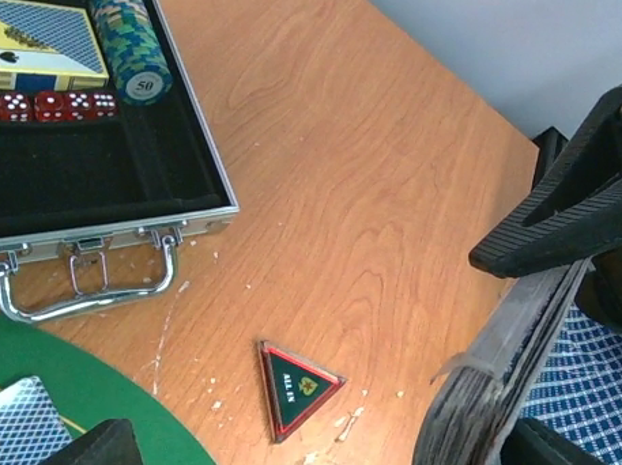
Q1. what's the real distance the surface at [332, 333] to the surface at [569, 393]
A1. About 28.1 centimetres

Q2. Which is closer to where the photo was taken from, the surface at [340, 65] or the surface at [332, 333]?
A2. The surface at [332, 333]

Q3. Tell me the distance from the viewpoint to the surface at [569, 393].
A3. About 12.0 centimetres

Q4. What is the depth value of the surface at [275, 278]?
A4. About 39.4 centimetres

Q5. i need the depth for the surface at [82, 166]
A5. About 34.9 centimetres

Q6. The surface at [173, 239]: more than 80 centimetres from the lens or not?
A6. Nope

